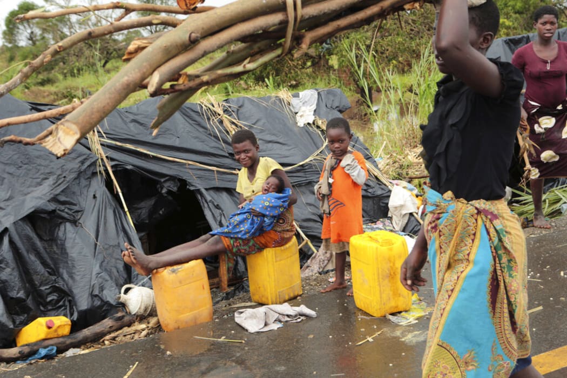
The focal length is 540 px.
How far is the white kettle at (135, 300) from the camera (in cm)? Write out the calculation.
Edge pixels: (118, 300), (155, 300)
Real size ≈ 31.4 cm
Size in the image = 155 - 118 = 37 px
Distance = focal length · real size / size in the image = 540 · 31.4 / 37 = 458.3 cm
